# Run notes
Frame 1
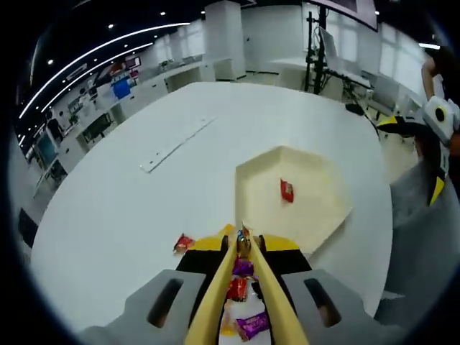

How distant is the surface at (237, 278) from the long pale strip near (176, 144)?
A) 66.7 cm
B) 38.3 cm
B

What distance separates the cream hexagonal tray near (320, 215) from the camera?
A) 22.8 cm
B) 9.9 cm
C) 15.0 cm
A

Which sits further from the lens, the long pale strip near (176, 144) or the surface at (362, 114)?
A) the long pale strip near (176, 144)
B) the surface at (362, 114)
B

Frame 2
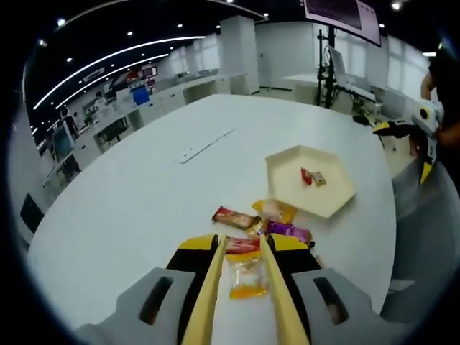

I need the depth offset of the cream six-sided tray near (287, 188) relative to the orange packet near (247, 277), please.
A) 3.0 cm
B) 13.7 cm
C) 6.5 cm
B

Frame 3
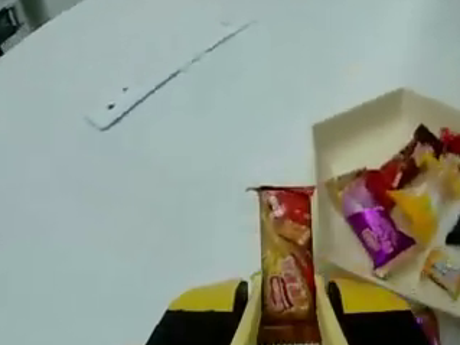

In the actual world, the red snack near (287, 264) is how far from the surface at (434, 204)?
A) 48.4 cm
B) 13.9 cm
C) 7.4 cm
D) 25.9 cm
B

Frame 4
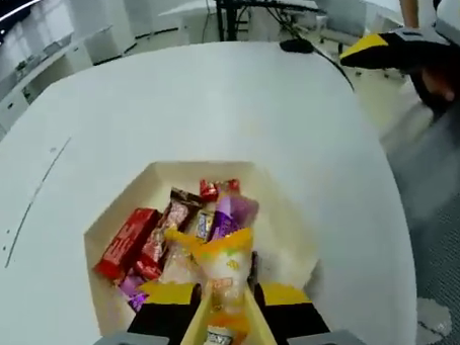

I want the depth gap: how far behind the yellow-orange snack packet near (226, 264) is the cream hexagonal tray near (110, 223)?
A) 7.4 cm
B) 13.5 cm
A

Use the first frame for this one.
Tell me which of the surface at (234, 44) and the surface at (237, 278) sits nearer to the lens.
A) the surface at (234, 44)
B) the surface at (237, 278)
B

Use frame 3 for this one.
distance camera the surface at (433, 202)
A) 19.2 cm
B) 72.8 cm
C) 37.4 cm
A

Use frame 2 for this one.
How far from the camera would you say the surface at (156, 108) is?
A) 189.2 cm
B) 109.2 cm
A

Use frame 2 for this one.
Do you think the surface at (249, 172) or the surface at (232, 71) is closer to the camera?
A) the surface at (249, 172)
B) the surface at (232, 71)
A

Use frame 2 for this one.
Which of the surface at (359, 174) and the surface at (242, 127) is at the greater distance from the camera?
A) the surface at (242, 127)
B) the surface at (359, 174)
A

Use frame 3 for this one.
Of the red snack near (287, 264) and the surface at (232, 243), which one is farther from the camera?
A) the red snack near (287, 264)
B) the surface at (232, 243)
B

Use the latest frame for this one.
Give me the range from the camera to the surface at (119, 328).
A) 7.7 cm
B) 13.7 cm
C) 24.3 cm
B

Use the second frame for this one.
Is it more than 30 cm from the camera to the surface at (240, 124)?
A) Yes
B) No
A

